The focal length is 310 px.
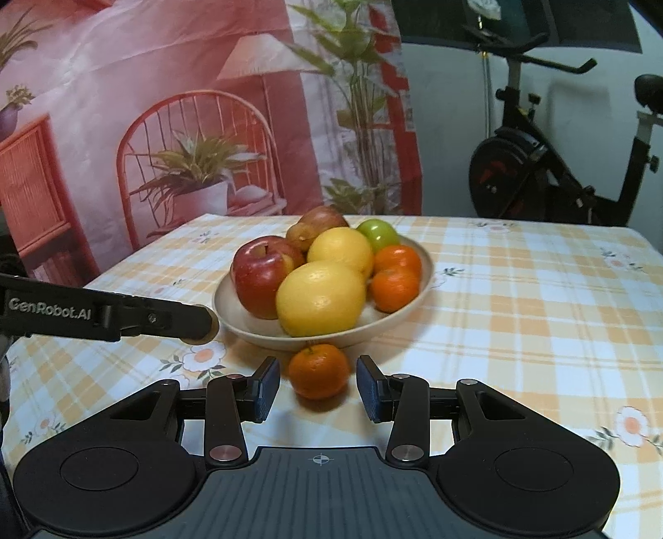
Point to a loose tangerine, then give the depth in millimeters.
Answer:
(318,370), 169 millimeters

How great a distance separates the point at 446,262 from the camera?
29.4 cm

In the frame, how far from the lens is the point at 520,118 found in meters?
0.856

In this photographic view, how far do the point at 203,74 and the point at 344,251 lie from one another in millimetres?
661

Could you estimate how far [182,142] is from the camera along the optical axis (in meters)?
0.628

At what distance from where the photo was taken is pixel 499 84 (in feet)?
3.622

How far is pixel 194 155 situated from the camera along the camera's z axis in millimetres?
656

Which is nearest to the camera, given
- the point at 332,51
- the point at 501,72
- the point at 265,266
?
the point at 265,266

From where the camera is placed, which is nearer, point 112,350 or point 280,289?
point 280,289

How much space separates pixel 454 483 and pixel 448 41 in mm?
1792

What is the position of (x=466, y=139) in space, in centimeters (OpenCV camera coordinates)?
(74.1, -74.2, 127.4)

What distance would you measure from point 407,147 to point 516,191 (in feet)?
1.696

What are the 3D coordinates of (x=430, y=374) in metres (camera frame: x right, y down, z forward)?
(0.070, 0.052, 0.179)

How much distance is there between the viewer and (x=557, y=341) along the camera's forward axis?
16.8 cm

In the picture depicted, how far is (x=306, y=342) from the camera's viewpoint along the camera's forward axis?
0.188 meters

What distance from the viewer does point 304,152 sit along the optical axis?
0.785 meters

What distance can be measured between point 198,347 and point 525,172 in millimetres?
1219

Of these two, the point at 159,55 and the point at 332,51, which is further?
the point at 332,51

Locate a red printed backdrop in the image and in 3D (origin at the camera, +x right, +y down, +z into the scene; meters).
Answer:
(186, 103), at (-0.309, -0.442, 0.590)
